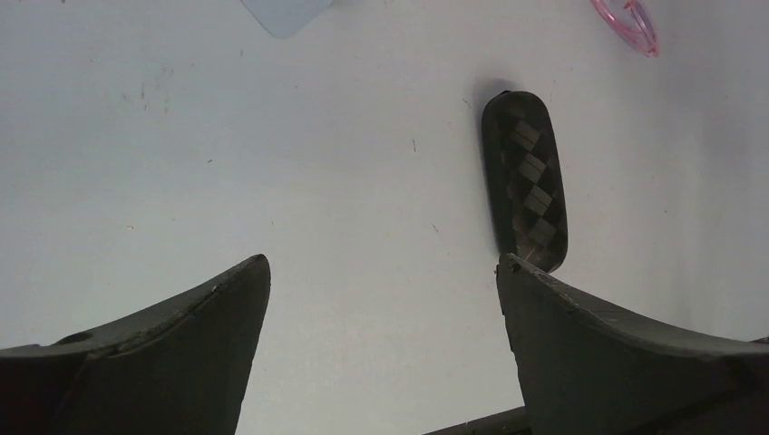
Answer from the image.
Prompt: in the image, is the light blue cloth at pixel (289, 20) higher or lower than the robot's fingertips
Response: Higher

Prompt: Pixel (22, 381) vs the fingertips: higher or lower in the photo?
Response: Lower

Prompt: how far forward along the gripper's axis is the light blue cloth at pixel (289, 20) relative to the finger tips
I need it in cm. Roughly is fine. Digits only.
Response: 20

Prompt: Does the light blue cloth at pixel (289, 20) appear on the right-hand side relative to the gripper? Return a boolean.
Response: False

